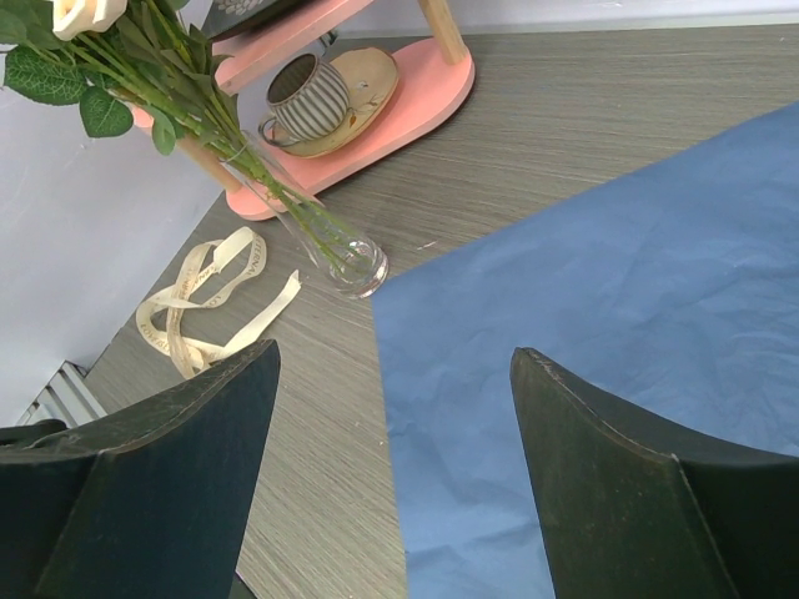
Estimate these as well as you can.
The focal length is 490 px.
gripper pushed 50 centimeters where it points... still short of the blue paper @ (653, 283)? Return a boolean. -> false
For the blue paper, what's the left/right correction for the gripper? Give it in centimetres. Use signs: + is left. -> -20.9
